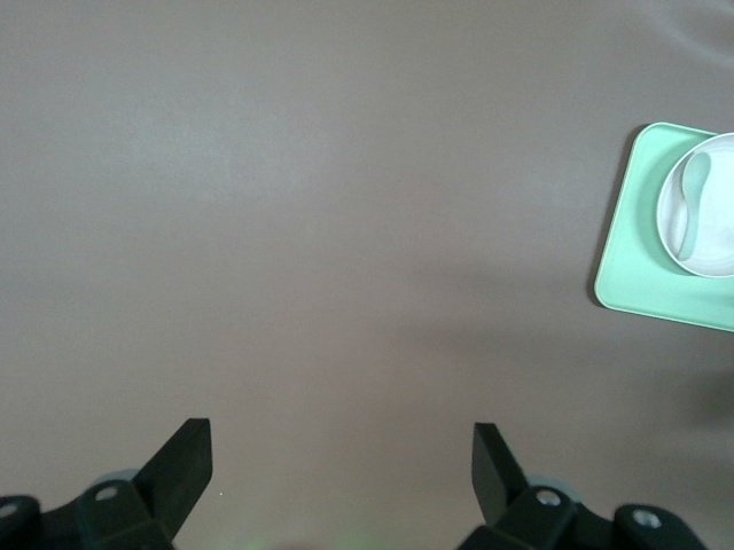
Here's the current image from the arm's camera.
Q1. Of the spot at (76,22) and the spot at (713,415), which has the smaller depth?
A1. spot at (76,22)

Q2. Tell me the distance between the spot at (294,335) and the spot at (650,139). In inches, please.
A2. 22.5

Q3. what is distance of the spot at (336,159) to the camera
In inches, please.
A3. 23.9

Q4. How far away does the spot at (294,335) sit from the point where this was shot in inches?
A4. 25.4

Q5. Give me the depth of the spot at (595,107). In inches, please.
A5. 23.9

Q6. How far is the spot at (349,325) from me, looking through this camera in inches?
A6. 25.4

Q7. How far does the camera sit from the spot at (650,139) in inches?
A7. 24.1

